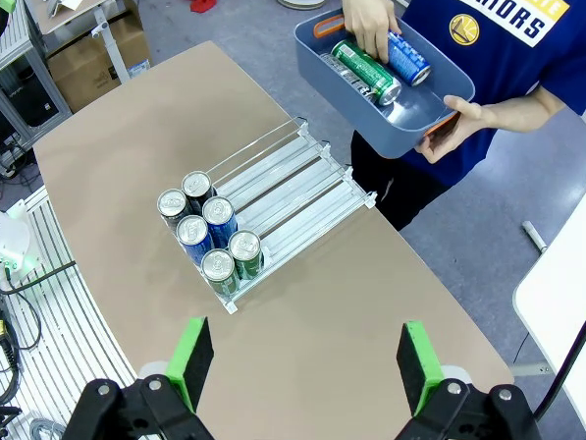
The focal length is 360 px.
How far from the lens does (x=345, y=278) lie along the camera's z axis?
0.679m

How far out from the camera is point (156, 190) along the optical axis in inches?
28.82

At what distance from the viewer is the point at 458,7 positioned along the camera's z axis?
0.506 metres

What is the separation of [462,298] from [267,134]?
1.370 metres

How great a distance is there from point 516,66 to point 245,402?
0.777 metres

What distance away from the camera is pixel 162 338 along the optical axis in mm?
613

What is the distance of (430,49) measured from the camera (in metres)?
0.531

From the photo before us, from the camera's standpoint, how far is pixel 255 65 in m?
2.047

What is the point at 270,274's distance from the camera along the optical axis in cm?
67.4

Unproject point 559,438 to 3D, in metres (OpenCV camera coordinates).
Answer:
(1.515, 1.230, 1.288)

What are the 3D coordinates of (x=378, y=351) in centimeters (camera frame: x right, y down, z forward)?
(16.2, 24.9, 62.6)

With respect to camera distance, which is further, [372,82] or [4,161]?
[4,161]

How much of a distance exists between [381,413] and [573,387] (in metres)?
0.536

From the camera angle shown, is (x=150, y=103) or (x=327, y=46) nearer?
(x=327, y=46)

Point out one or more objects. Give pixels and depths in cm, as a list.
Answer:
- blue can [407, 58]: 53.7 cm
- green can [364, 71]: 54.3 cm
- dispenser lanes [290, 187]: 74.6 cm

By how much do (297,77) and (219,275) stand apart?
70.68 inches

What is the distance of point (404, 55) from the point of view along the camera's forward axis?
53.8 cm
